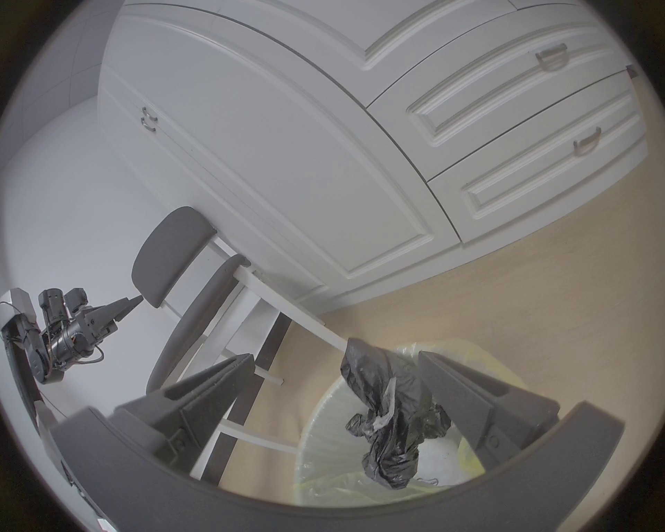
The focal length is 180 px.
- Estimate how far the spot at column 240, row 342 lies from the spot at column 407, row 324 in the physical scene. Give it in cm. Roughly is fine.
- 84 centimetres.
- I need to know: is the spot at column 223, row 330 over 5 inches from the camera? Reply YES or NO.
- YES.
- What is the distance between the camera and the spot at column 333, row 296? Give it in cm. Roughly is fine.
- 71 centimetres.
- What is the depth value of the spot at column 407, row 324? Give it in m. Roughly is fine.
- 0.46 metres.
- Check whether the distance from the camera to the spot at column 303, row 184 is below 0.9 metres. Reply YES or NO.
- YES.
